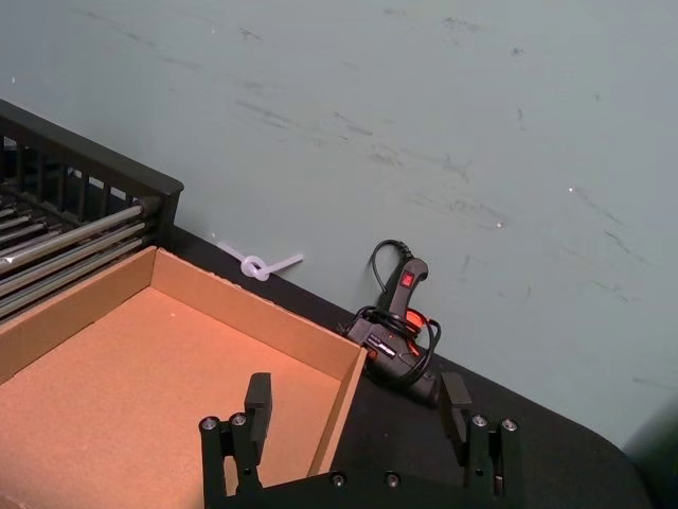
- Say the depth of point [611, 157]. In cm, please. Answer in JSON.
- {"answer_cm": 33}
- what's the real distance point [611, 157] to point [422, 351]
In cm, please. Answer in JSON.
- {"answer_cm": 22}
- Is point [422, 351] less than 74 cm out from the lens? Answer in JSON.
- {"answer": true}
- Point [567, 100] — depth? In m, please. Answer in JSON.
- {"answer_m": 0.32}
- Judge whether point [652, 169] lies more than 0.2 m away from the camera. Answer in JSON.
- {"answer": true}
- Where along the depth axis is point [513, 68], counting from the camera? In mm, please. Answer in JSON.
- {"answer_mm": 324}
